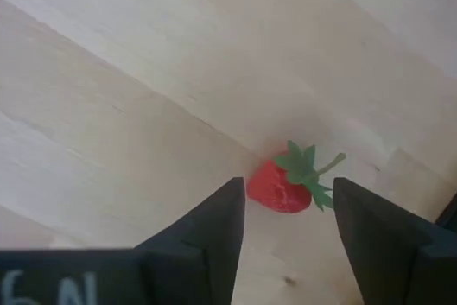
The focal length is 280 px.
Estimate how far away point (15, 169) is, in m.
0.143
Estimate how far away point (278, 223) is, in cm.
17.4
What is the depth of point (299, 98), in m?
0.160
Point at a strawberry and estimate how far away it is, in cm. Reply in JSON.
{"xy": [284, 187], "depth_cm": 14.2}
